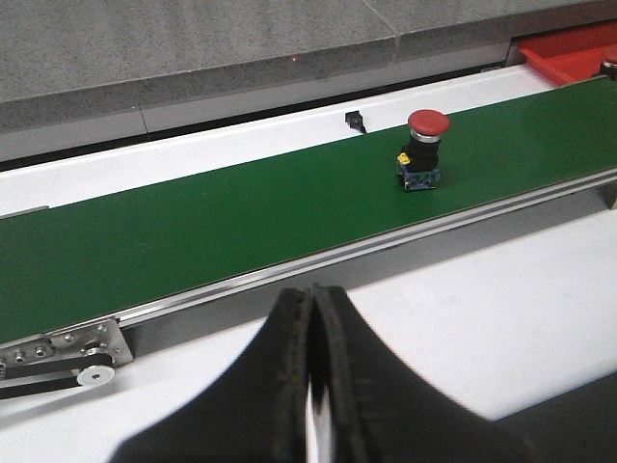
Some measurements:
The estimated depth of the spot at (x=452, y=149) from the camera is 521 mm.
Of the two, the spot at (x=546, y=432) and the spot at (x=333, y=207), the farther is the spot at (x=333, y=207).
The picture puts the spot at (x=337, y=19) at a depth of 714 mm.
The distance of the spot at (x=28, y=321) from the spot at (x=452, y=149) is about 434 mm.
From the camera's viewpoint, the closer of the spot at (x=440, y=435) and the spot at (x=222, y=258) is the spot at (x=440, y=435).
From where the picture was taken, the spot at (x=28, y=321) is about 376 mm away.
The distance of the spot at (x=333, y=207) from the spot at (x=546, y=432) is about 256 mm.
